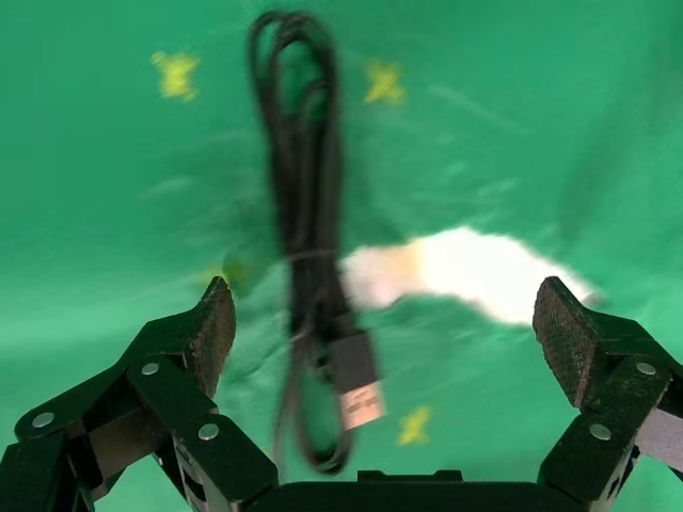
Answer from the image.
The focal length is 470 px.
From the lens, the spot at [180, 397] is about 3.6 in away.
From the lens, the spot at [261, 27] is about 6.0 in away.
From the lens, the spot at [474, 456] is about 6.9 in away.
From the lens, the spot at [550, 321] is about 5.3 in away.
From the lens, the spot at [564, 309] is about 5.0 in away.
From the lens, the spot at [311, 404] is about 6.7 in away.
